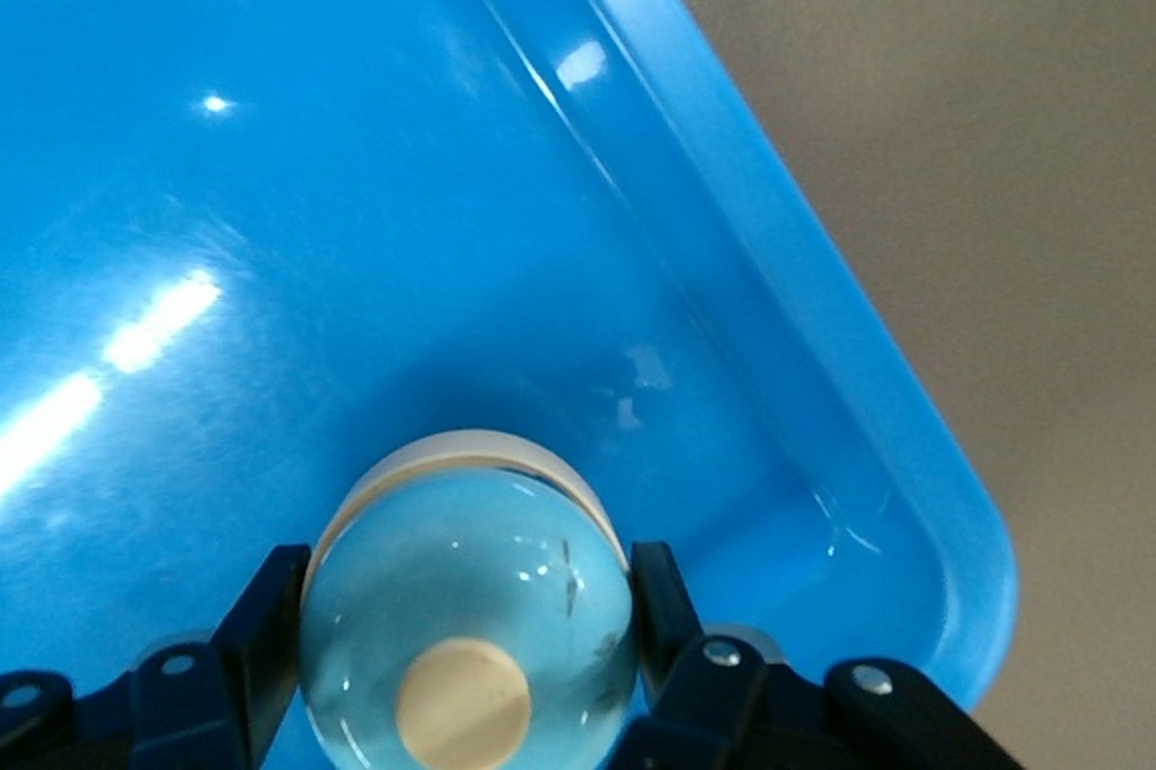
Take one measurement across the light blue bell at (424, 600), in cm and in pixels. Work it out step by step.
Physical size: about 5.6 cm
Edge pixels: (303, 600), (633, 600)
Size in the image = 633 - 303 = 330 px
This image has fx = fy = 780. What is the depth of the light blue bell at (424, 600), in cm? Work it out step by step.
Distance = focal length * physical size / size in the image = 780 * 5.6 / 330 = 13.2 cm
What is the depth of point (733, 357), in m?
0.169
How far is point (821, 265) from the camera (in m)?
0.135
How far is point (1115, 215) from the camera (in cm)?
16.9
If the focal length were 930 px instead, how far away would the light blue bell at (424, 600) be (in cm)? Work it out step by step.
Distance = focal length * physical size / size in the image = 930 * 5.6 / 330 = 15.8 cm
